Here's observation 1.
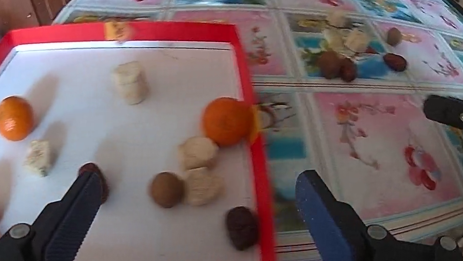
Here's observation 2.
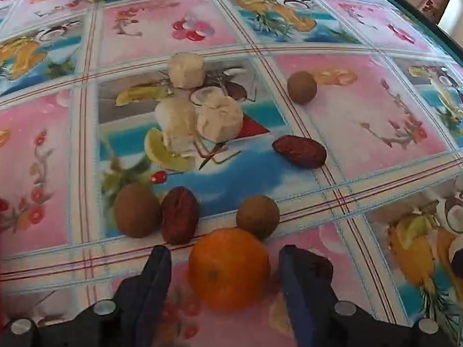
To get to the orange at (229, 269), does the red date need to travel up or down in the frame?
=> Down.
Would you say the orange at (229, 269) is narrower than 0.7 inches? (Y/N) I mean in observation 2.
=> N.
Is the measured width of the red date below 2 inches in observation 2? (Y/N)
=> Y.
